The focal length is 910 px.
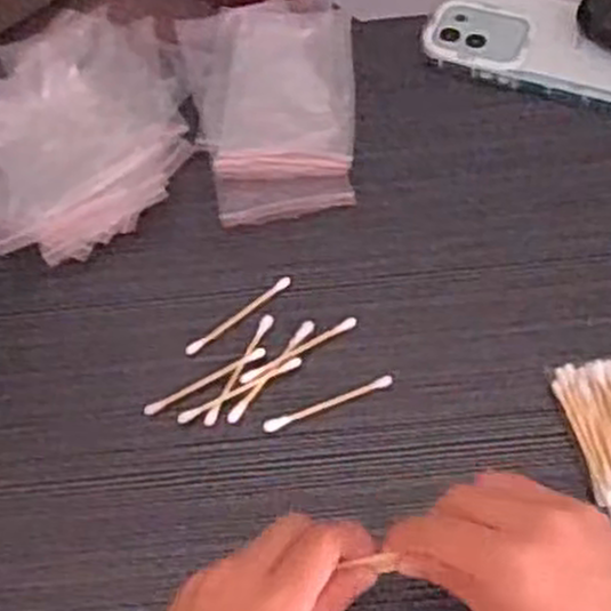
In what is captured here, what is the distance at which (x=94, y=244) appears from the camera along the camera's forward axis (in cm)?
53.7

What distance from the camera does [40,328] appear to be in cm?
51.6

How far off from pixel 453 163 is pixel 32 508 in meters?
0.305

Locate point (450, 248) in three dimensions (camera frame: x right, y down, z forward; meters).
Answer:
(0.083, -0.032, 0.517)

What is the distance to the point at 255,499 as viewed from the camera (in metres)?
0.457

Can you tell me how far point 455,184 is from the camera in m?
0.537

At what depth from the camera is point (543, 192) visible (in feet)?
1.727

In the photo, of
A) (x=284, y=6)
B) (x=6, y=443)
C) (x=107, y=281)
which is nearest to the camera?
(x=6, y=443)

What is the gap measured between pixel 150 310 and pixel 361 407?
0.438ft

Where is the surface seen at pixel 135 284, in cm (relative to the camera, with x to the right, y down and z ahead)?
(-9.6, -1.1, 52.5)

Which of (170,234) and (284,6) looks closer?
(170,234)

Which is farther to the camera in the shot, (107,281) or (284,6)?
(284,6)

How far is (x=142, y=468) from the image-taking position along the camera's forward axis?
0.465 metres

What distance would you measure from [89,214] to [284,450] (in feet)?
0.606

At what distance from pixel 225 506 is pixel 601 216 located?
26.3 centimetres

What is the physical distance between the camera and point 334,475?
459 millimetres

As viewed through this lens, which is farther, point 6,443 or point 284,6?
point 284,6

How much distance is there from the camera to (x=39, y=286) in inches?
20.71

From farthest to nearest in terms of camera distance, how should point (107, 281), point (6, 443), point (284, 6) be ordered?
point (284, 6)
point (107, 281)
point (6, 443)

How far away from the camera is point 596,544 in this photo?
325 millimetres

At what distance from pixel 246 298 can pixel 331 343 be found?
0.187 ft

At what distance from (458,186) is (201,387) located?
0.192 metres

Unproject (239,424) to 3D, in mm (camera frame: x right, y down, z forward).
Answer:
(-34, 62, 473)
